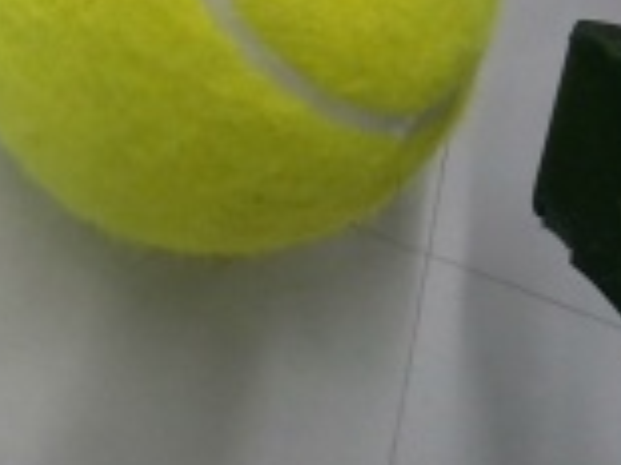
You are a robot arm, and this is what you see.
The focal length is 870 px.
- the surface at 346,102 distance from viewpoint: 88 mm
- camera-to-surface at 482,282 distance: 148 mm
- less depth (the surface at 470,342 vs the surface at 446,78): the surface at 446,78
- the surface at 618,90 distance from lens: 92 mm
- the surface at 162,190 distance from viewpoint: 92 mm
